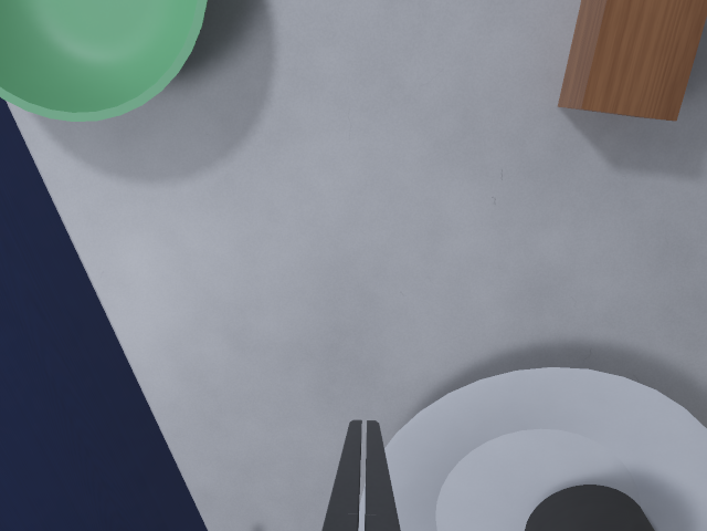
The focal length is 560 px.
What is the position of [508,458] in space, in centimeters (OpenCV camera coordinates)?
(6.8, 8.5, 24.8)

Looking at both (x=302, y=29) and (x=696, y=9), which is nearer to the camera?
(x=696, y=9)

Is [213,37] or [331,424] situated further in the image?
[331,424]

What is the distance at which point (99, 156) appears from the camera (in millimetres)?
224

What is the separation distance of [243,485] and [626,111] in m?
0.224

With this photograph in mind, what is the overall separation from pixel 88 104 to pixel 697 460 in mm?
272

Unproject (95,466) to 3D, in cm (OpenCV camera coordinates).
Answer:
(-33.7, 26.2, 73.7)

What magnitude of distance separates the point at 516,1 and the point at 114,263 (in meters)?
0.187

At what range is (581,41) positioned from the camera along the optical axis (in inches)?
7.52

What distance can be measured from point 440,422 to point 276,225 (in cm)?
10.5

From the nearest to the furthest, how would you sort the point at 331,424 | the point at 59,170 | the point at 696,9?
1. the point at 696,9
2. the point at 59,170
3. the point at 331,424

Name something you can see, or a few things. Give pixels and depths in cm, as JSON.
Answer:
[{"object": "block", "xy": [633, 56], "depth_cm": 17.7}, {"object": "plate", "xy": [546, 451], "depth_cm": 24.6}]

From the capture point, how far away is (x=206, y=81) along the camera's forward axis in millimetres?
213

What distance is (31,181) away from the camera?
2.536 feet

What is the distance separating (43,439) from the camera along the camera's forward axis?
664mm

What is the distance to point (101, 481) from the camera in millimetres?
739

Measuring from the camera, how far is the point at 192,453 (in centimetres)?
26.2

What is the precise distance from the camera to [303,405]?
0.825 ft
